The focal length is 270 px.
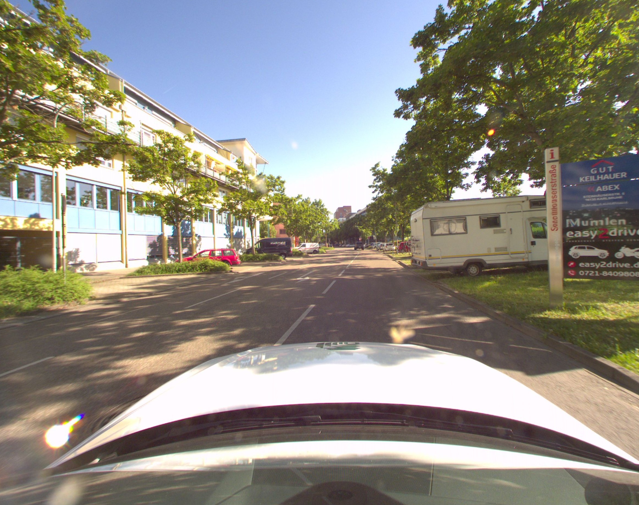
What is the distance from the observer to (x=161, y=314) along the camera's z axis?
6.93 metres

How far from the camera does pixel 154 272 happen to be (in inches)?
631

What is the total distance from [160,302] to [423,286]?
8.62 m

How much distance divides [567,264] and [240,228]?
38.0m

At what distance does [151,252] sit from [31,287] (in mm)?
16684

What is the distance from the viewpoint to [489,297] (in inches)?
254

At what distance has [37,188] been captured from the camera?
16.9 meters

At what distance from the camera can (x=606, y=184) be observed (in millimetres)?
4641

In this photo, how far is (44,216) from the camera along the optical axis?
629 inches

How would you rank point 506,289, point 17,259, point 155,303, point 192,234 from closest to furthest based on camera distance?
1. point 506,289
2. point 155,303
3. point 17,259
4. point 192,234

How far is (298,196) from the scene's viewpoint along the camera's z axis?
39.2 meters

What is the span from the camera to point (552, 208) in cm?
505

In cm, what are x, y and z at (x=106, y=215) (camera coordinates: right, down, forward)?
(-1489, -262, 1948)

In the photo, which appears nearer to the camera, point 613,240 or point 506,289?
point 613,240

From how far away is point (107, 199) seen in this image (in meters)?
19.6

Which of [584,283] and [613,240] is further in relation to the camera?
[584,283]

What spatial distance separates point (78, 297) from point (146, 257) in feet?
50.7

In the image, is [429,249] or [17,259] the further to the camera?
[17,259]

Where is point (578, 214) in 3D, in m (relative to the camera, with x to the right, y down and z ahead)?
(5.03, -0.73, 4.84)

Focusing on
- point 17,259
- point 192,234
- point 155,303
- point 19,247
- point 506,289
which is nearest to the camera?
point 506,289

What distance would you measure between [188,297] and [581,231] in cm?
1055

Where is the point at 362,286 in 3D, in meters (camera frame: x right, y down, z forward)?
(1.55, 1.18, 9.51)

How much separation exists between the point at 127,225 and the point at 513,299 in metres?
24.5
